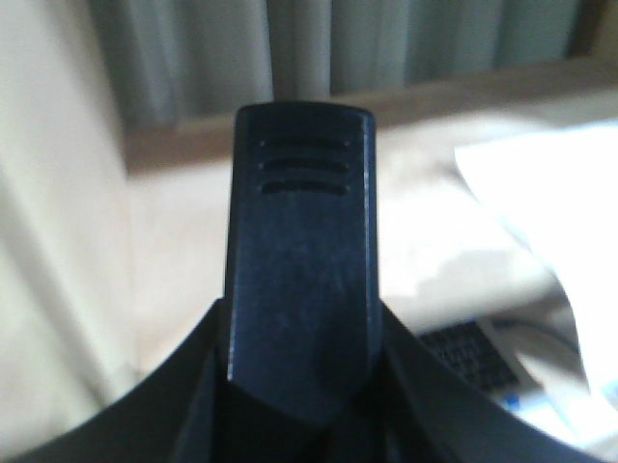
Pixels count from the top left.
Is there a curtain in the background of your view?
Yes, a greyish one.

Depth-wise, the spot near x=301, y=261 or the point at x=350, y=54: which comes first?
spot near x=301, y=261

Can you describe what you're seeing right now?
A dark, rounded object with slots near its top fills the middle of my view, with a blurry pale surface, a brown ledge and grey curtains behind it, and a white item and a black gridded item to the right.

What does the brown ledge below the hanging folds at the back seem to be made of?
Wood

